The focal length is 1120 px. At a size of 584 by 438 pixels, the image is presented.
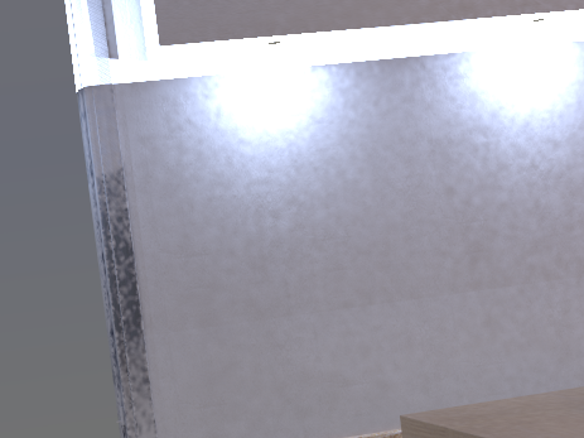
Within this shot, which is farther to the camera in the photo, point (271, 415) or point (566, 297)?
point (566, 297)

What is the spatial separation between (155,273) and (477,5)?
1.37 m

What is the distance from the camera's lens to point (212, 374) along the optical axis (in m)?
3.67

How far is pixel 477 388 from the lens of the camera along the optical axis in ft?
12.9

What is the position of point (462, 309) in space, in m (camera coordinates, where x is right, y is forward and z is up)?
(0.59, 3.94, -0.32)

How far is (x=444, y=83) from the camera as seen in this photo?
3978 mm

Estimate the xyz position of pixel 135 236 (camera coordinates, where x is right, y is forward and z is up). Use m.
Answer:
(-0.51, 3.64, -0.06)

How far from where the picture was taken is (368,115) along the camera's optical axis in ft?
12.8

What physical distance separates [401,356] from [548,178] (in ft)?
2.72

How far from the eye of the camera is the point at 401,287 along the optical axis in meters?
3.88

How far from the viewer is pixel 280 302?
3757 millimetres

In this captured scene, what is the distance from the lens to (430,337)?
3.90 meters

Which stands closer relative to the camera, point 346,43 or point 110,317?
point 110,317

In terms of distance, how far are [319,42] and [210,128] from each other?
46 centimetres

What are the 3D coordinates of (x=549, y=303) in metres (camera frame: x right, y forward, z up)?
(0.90, 4.03, -0.30)

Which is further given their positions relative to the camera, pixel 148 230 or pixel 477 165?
pixel 477 165

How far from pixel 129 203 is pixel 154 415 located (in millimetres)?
698

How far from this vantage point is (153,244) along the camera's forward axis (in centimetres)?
365

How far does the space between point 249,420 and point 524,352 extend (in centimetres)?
101

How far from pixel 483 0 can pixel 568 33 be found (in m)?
0.48

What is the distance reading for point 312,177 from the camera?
12.5ft
